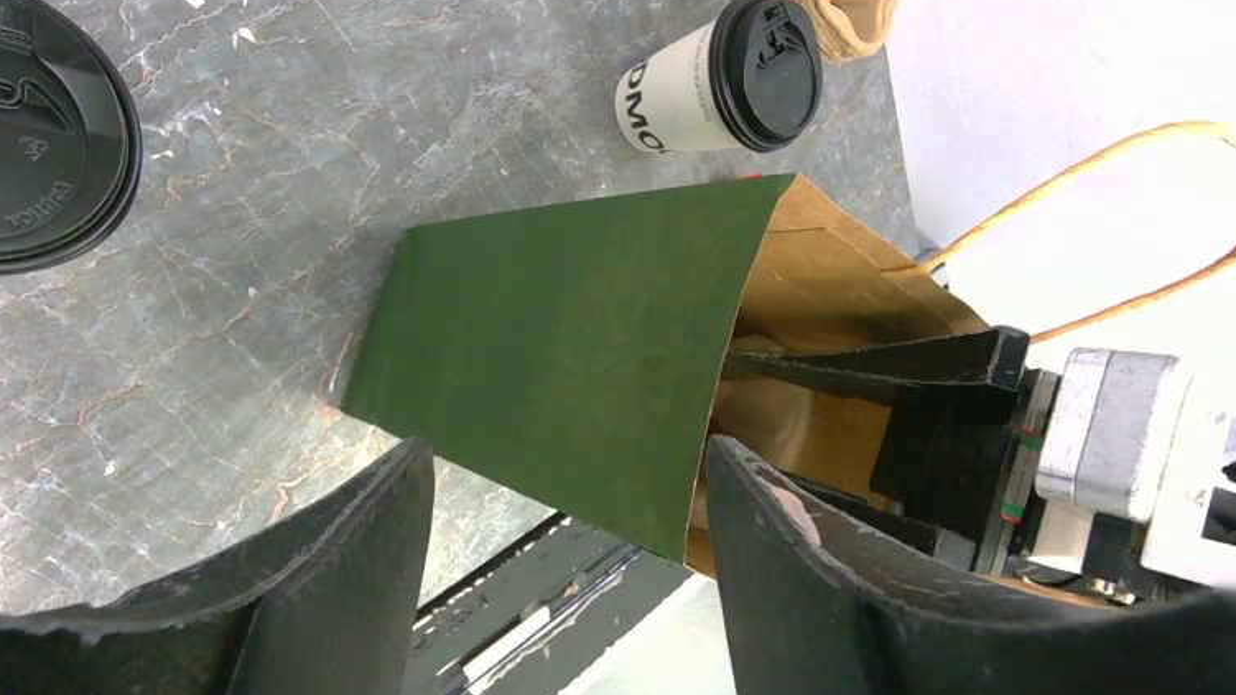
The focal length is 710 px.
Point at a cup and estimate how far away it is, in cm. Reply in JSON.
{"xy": [721, 94], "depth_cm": 40.7}
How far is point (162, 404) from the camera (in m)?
0.34
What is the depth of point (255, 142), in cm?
36.0
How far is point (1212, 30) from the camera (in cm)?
54.8
